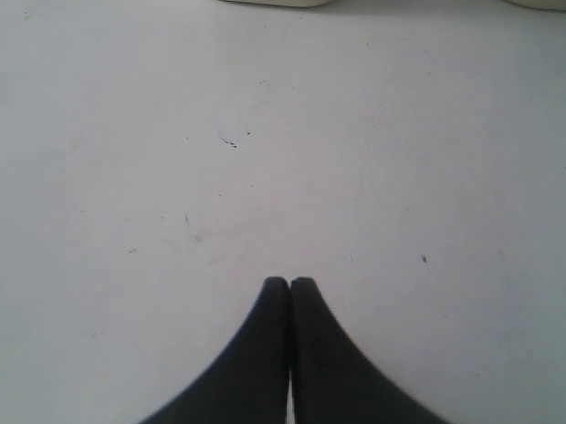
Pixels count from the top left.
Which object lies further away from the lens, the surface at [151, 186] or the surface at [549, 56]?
Checking the surface at [151, 186] against the surface at [549, 56], the farther from the camera turns out to be the surface at [549, 56].

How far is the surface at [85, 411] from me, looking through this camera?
The surface at [85, 411] is at a depth of 0.202 m.

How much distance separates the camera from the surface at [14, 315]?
The distance between the lens and the surface at [14, 315] is 0.230 m.

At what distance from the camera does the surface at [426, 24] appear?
The surface at [426, 24] has a depth from the camera of 0.425 m.

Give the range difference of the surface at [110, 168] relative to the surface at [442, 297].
The difference in camera distance, the surface at [110, 168] minus the surface at [442, 297], is 0.055 m.

